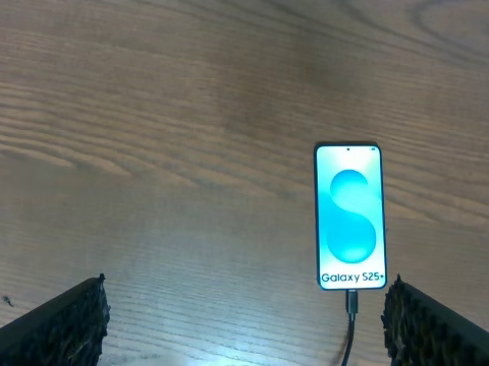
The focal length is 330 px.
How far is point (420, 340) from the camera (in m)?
0.080
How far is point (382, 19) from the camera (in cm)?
39.5
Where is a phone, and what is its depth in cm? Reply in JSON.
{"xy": [350, 215], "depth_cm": 36.1}
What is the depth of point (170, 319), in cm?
34.7
